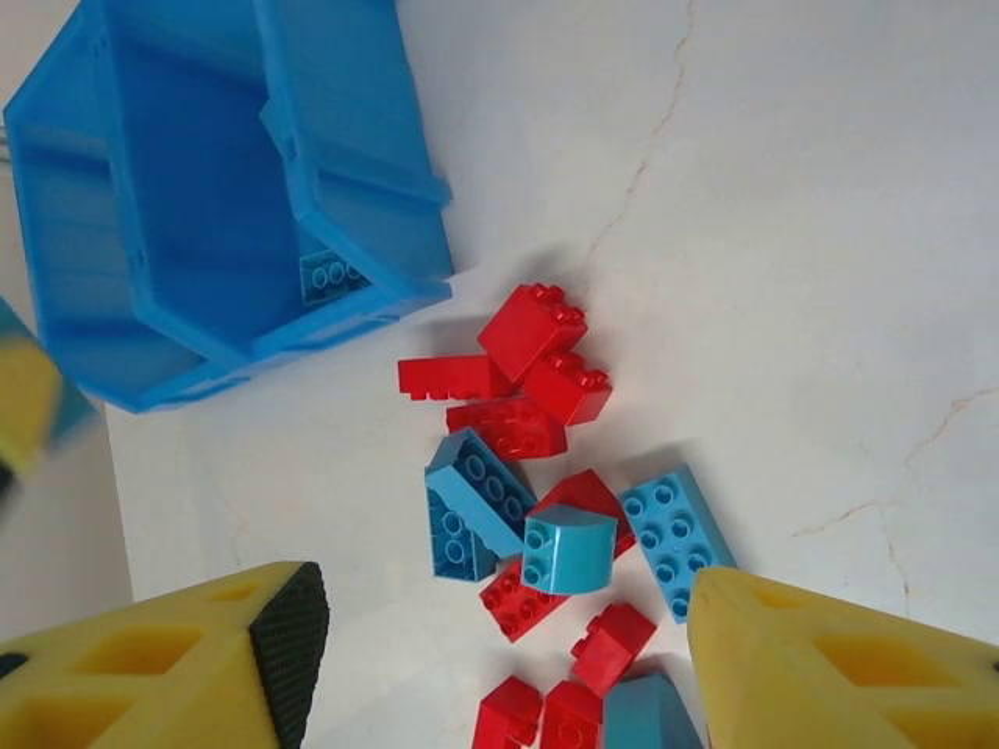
Would moving the light blue lego seen at x=671, y=518 left or right bring it to the horizontal centre of the image?
A. left B. right
=> A.
Measured directly from the gripper's fingertips, is the light blue brick seen at x=473, y=482 more than 350 mm away?
A. No B. Yes
=> A.
